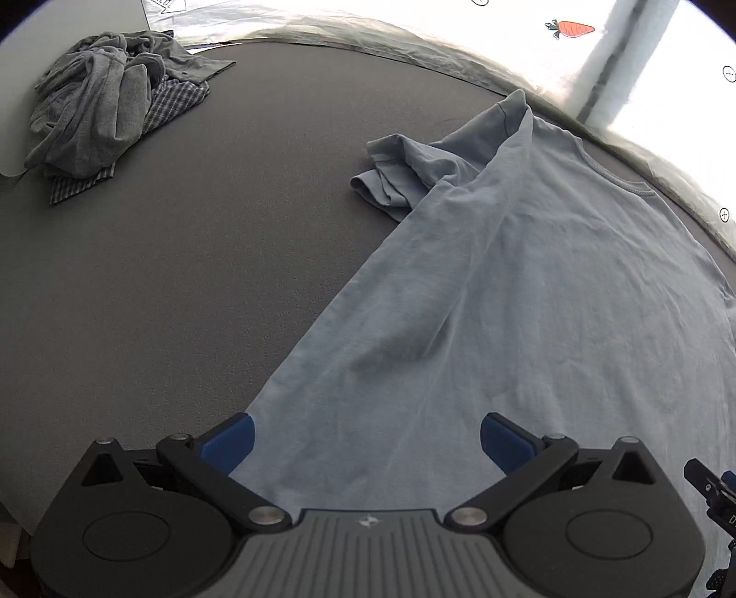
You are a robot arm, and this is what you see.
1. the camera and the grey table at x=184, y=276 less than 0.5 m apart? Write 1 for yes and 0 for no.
1
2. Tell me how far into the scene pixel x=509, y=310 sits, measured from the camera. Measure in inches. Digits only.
9.4
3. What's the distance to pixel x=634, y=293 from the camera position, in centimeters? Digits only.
26.7
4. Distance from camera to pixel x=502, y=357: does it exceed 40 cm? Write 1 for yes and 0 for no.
0
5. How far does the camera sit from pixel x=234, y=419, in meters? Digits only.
0.125
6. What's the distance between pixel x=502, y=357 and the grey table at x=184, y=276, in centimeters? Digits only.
23.5
